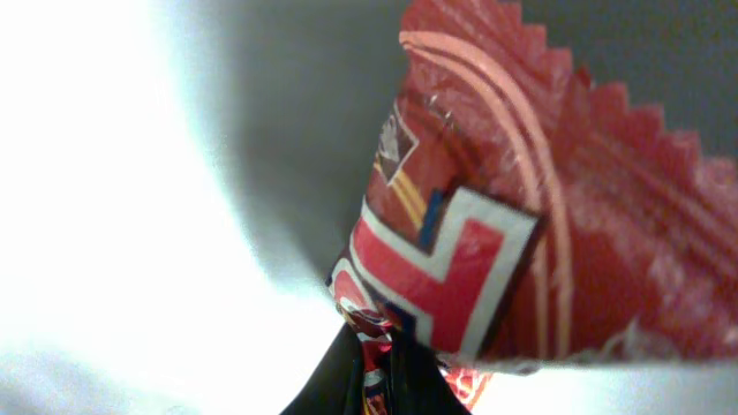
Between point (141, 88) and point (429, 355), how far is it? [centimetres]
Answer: 8.0 centimeters
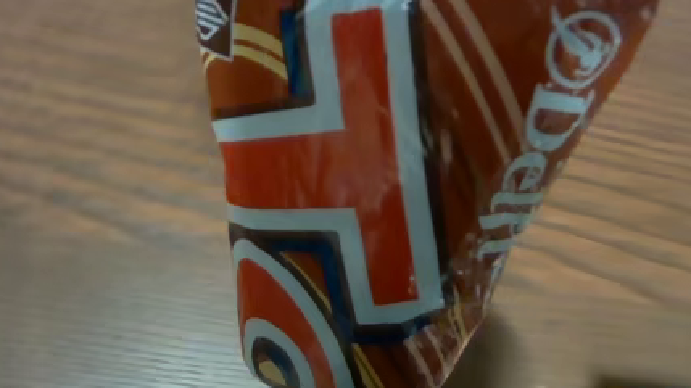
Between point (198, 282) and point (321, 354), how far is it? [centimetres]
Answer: 20.4 centimeters
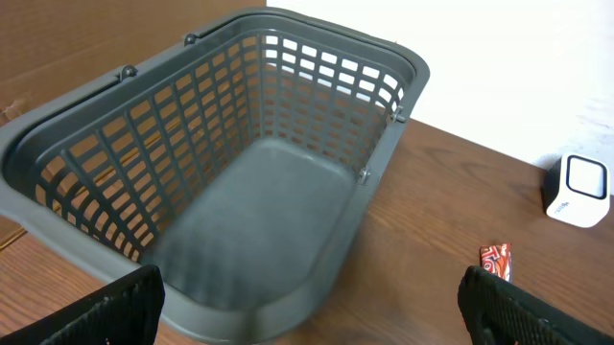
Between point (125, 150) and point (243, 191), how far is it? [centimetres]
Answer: 22.0 centimeters
